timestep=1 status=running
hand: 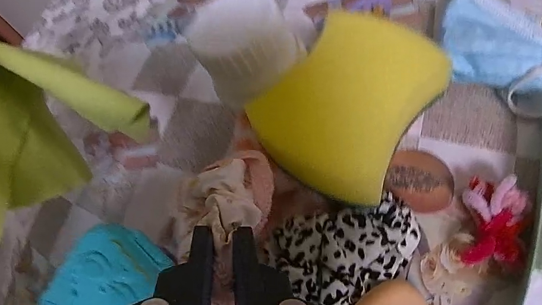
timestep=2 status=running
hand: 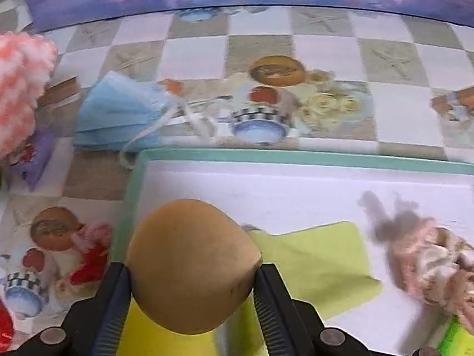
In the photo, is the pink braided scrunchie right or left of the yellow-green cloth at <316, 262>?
right
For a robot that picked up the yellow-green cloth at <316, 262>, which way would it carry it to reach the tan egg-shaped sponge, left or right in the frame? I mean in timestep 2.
left
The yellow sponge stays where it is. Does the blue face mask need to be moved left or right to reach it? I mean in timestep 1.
left
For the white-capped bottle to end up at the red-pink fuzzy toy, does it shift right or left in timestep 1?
right
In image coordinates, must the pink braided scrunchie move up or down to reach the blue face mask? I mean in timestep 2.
up
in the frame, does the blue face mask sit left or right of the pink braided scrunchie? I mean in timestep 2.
left
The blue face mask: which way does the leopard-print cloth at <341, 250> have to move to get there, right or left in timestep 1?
right
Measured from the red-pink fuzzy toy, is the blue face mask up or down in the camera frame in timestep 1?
up
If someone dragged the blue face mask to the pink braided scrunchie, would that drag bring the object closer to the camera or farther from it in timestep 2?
closer
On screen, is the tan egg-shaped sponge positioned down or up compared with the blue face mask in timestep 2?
down
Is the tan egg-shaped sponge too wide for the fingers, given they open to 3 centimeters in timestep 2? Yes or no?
yes
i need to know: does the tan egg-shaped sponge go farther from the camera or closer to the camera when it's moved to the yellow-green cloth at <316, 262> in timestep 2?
farther
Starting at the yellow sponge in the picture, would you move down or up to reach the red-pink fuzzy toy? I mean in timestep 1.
down
